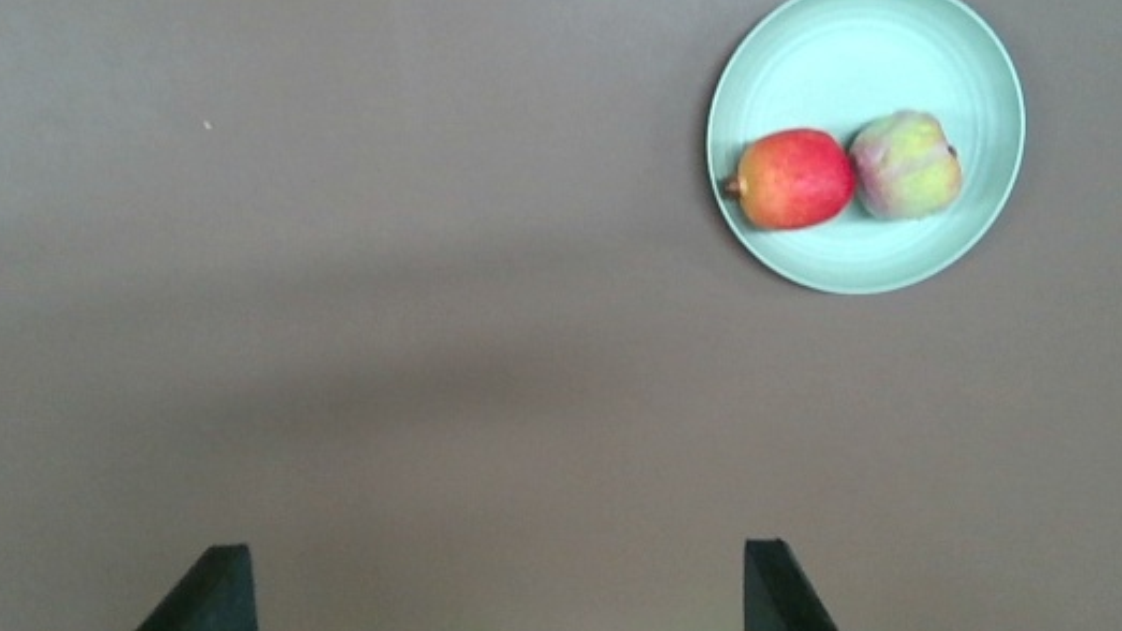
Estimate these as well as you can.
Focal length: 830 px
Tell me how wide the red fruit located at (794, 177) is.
7.6 centimetres
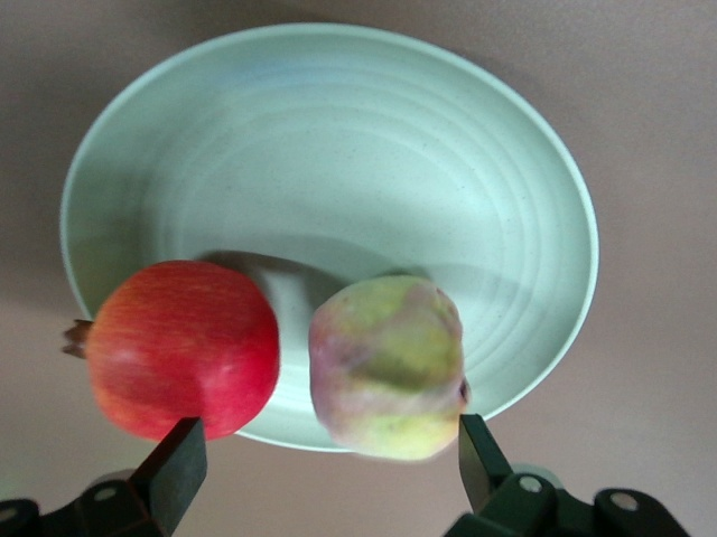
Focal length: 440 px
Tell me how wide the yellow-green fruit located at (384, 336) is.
6.1 centimetres
